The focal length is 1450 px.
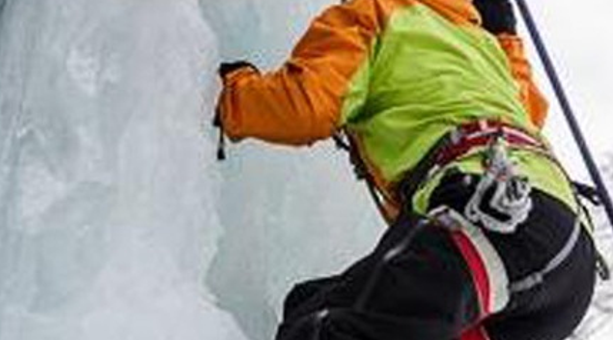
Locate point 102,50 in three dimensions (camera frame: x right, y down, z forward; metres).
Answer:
(-0.45, -0.26, 3.22)

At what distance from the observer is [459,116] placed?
3207mm

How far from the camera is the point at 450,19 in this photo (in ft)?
11.5

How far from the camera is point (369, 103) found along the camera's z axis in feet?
11.0

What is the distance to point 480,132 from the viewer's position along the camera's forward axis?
3151 millimetres

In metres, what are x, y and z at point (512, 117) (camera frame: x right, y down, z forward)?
(0.47, -0.12, 3.32)

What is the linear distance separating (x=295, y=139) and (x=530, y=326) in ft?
2.18

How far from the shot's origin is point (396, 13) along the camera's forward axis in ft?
11.0

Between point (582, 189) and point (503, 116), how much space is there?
475 millimetres

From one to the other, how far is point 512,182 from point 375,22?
59 cm

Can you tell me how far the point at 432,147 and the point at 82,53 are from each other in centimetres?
79

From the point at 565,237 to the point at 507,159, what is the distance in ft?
0.84

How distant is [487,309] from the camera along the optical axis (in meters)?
2.99

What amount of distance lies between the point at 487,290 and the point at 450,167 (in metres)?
0.29

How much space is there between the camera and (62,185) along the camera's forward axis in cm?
307

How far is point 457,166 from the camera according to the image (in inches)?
121

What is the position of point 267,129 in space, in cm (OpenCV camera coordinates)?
(-9, -9, 325)

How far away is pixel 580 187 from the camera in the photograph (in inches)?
143
